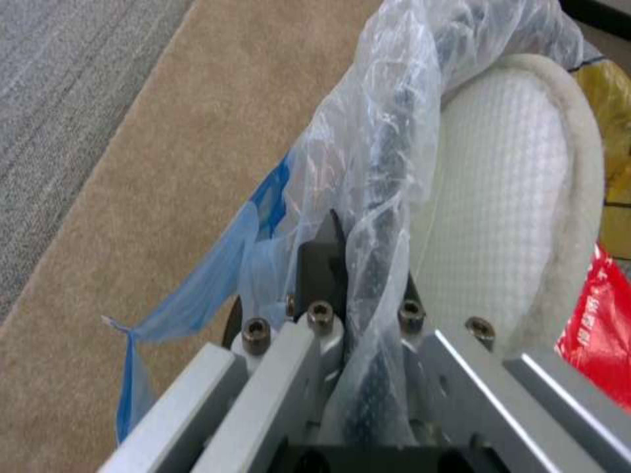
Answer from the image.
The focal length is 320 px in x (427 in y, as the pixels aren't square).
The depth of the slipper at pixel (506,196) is 13 cm.
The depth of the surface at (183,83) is 55 cm.
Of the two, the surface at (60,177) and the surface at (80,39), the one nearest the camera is the surface at (60,177).
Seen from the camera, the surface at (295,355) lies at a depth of 8 cm.
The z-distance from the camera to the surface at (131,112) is 51 cm.
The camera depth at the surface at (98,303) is 38 cm.
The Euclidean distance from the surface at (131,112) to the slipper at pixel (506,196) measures 54 cm.
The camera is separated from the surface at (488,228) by 13 cm.
